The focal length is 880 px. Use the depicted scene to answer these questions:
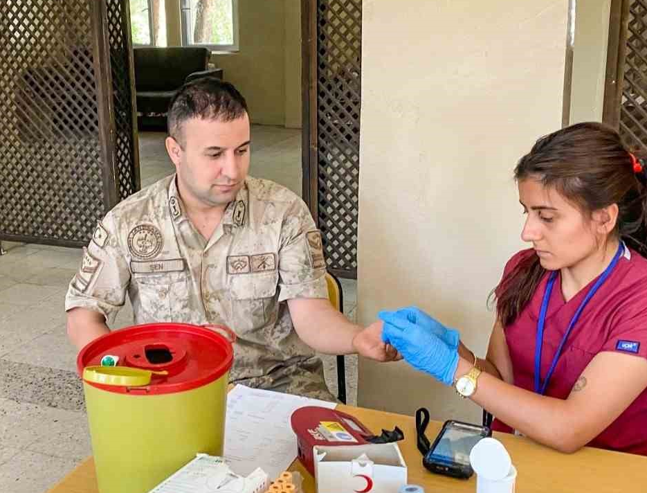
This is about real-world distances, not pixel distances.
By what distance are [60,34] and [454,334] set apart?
4.04 m

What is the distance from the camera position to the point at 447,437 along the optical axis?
4.62 feet

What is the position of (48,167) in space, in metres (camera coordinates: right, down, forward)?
(-1.63, -0.46, 5.18)

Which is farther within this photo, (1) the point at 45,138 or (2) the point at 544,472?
(1) the point at 45,138

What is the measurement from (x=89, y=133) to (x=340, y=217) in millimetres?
1593

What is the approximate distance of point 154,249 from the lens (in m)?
1.98

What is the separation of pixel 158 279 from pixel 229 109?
1.39 ft

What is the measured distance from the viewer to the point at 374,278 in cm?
254

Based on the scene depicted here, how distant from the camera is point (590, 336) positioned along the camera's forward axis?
5.50 ft

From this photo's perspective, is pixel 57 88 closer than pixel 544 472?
No

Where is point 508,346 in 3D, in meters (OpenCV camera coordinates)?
(0.39, 0.21, 1.85)

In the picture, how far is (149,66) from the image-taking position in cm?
1069

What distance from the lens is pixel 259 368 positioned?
2.06m

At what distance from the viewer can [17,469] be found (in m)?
2.80

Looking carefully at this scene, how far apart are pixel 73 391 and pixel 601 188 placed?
2412 mm

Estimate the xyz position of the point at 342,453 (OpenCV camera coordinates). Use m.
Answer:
(0.03, 0.30, 1.27)

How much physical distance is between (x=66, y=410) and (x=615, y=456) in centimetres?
230

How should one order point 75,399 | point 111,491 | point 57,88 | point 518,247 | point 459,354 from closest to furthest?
point 111,491 → point 459,354 → point 518,247 → point 75,399 → point 57,88

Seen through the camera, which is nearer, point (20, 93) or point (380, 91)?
point (380, 91)

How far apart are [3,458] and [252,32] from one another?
28.3 ft

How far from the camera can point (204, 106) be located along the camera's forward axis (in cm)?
188

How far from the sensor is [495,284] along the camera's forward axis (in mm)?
2390

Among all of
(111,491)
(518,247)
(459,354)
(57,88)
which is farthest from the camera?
(57,88)
